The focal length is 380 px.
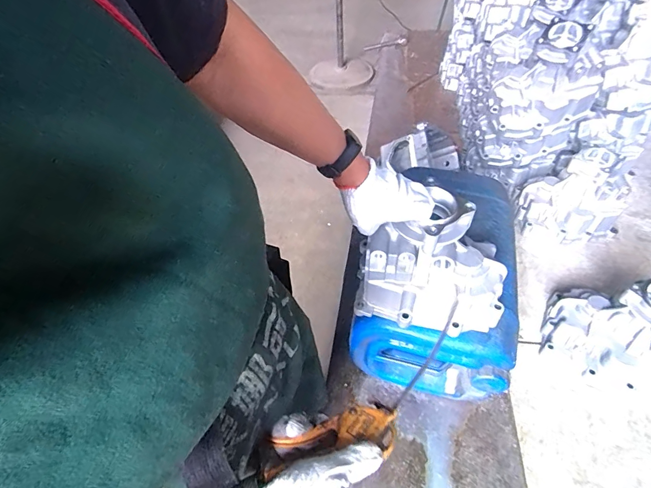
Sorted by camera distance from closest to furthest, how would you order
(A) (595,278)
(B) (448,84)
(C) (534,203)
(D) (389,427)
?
(D) (389,427) → (A) (595,278) → (C) (534,203) → (B) (448,84)

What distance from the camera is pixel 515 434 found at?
0.690m

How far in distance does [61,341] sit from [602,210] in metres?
1.113

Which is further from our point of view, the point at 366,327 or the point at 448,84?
the point at 448,84

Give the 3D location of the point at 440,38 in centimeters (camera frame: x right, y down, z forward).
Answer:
(56.1, -100.7, 185.7)

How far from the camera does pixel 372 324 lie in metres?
0.638

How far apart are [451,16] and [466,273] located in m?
2.472

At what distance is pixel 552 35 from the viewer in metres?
0.850

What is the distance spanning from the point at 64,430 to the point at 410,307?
0.512 meters

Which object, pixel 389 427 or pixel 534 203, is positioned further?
pixel 534 203

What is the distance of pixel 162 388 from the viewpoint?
0.172 metres

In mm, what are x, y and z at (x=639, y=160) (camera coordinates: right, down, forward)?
(935, -249, 1137)

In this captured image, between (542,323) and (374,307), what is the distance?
435mm

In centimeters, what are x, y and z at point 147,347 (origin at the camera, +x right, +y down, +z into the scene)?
(-7.8, 4.6, 16.5)

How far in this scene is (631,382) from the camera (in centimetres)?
70.6

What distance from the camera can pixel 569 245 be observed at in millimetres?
956

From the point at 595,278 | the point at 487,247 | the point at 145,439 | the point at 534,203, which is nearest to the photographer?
the point at 145,439

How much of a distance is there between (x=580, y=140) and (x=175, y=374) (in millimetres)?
1213

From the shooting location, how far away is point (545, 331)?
31.58 inches

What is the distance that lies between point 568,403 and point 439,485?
0.295 m

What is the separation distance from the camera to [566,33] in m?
0.858

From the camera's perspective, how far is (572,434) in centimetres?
68.5

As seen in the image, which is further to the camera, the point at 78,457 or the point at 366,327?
the point at 366,327
